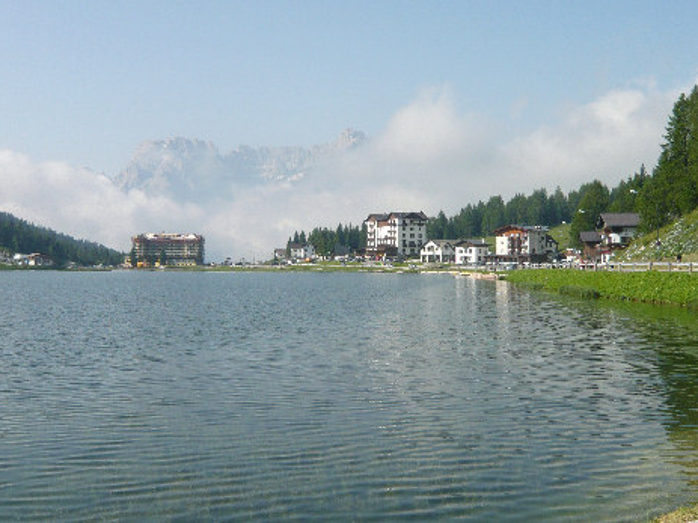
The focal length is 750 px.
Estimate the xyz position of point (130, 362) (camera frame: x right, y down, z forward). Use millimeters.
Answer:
(-10526, 4876, 36614)

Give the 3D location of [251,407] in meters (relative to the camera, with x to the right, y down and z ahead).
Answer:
(-3.24, 4.86, 25.07)

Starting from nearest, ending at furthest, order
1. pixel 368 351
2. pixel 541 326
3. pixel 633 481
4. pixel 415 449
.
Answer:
pixel 633 481, pixel 415 449, pixel 368 351, pixel 541 326

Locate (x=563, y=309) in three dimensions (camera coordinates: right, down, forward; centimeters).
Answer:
(1856, 419, 6445)

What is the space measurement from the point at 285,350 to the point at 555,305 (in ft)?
125

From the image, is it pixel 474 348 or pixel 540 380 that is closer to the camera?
pixel 540 380

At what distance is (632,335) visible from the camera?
43747 mm

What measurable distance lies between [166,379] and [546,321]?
31475 millimetres

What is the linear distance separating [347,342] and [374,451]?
24.2m

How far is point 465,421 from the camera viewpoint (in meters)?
22.5

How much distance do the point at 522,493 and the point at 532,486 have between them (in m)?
0.61

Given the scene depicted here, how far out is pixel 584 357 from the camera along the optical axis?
3503 cm

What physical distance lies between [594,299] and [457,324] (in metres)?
27.0

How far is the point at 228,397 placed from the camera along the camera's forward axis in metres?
27.0

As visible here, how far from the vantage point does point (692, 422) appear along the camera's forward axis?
21.5 meters

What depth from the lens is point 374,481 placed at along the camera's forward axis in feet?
54.5

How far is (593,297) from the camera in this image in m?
77.5

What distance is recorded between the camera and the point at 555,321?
53847 millimetres

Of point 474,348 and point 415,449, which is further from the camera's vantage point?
point 474,348

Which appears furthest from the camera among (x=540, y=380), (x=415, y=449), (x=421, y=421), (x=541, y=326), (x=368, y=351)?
(x=541, y=326)

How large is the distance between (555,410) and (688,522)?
1145 cm

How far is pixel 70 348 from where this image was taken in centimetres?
4232

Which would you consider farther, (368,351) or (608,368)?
(368,351)
